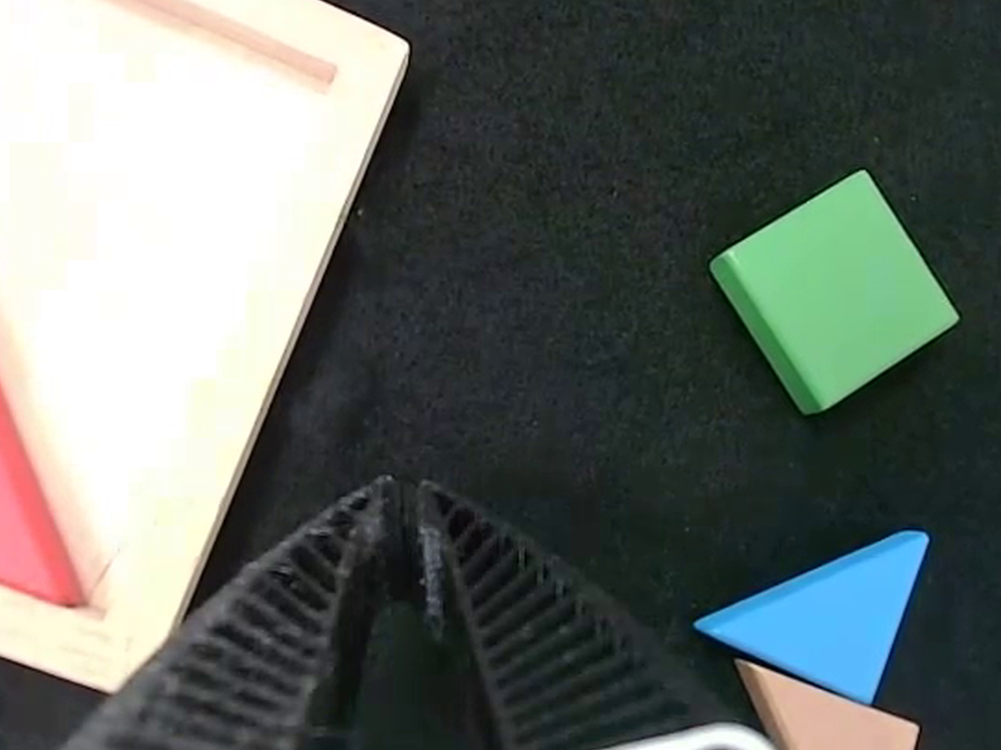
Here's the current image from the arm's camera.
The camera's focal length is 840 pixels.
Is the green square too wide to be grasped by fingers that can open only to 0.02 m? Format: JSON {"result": true}
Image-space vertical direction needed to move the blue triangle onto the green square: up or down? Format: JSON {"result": "up"}
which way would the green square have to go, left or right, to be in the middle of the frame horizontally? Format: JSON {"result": "left"}
